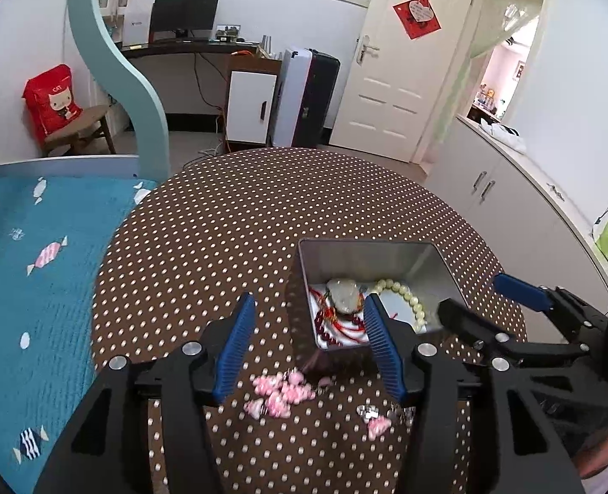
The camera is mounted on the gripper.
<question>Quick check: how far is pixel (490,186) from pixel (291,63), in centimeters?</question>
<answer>Roughly 130.4 cm.</answer>
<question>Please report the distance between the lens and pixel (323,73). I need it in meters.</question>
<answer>I'd estimate 1.366 m.</answer>
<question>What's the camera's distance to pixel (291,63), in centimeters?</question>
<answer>That's 130.3 cm.</answer>
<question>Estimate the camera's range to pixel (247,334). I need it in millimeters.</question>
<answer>Maybe 105 mm.</answer>
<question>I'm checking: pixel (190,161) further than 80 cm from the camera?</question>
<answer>Yes</answer>
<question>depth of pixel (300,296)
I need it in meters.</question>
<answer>Depth: 0.194 m.</answer>
